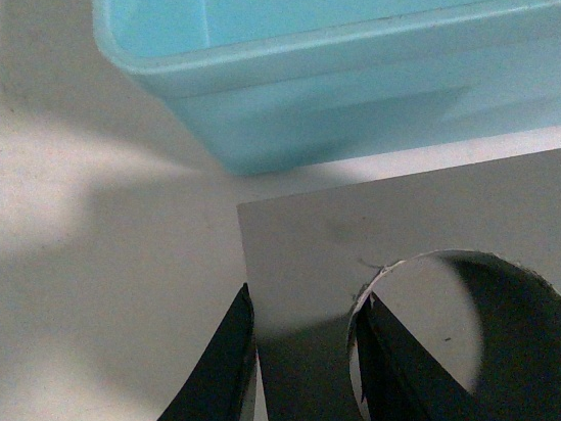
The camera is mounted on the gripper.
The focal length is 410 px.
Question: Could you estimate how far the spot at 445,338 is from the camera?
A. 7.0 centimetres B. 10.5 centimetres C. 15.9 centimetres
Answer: B

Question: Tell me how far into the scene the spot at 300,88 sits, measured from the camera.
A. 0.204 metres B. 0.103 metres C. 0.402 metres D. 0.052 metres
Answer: B

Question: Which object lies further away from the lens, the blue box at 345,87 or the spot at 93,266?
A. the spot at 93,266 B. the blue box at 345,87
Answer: A

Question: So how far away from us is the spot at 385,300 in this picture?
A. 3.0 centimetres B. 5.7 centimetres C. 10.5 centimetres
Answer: C

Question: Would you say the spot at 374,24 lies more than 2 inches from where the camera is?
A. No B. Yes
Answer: B

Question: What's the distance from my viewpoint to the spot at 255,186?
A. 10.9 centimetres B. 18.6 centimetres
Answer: B

